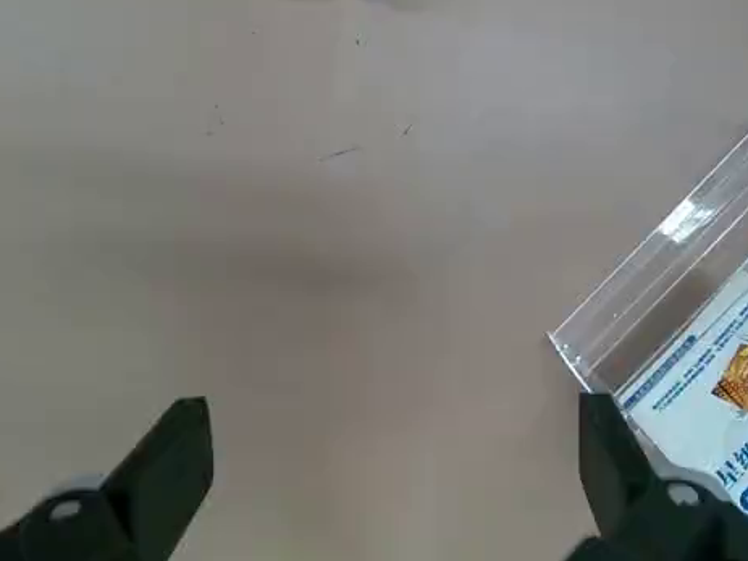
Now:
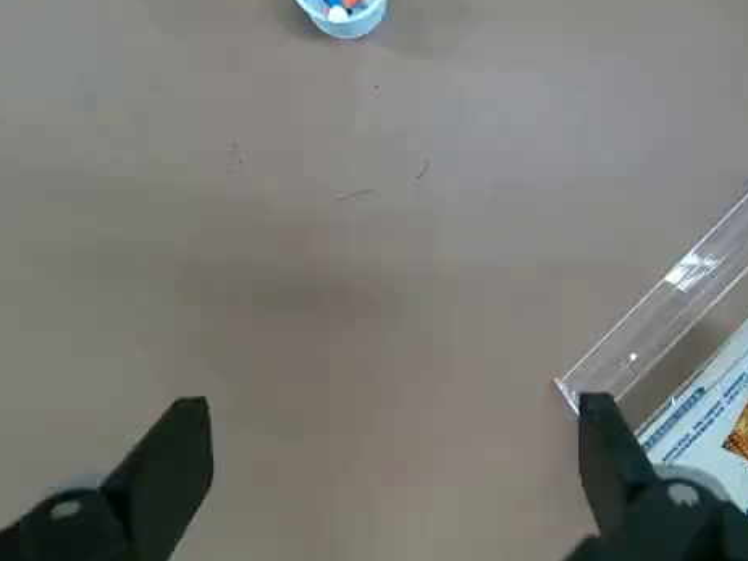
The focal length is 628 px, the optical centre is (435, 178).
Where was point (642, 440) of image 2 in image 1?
[633, 389]
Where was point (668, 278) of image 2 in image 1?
[660, 229]
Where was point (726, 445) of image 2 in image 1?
[715, 391]
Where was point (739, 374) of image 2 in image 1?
[729, 321]
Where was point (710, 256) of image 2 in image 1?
[702, 206]
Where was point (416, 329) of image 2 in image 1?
[406, 286]
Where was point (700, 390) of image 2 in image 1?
[691, 338]
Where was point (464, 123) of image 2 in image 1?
[449, 77]
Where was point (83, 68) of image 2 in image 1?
[55, 32]
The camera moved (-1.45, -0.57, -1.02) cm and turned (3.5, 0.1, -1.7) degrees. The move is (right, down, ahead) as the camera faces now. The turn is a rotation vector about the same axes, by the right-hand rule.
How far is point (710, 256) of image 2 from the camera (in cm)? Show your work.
In image 1: (702, 206)
Lens distortion: small
Without the rotation = (702, 206) rotated by (-3.5, -0.1, 1.7) degrees = (701, 252)
Disparity in x = 701 - 710 = -9 px, too small to triangulate
Estimated depth ~ 66.0 cm
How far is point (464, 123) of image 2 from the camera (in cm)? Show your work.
In image 1: (449, 77)
Lens distortion: small
Without the rotation = (449, 77) rotated by (-3.5, -0.1, 1.7) degrees = (450, 116)
Disparity in x = 450 - 464 = -14 px
Pixels from centre = 450 - 435 = 15 px
Depth = (focal length * move right - pixels from centre * move ahead) / disparity = (628 * (-1.45) - 15 * (-1.02)) / (-14) = (-910.6 - (-15.3)) / (-14) = -895.3 / (-14) = 63.9 cm
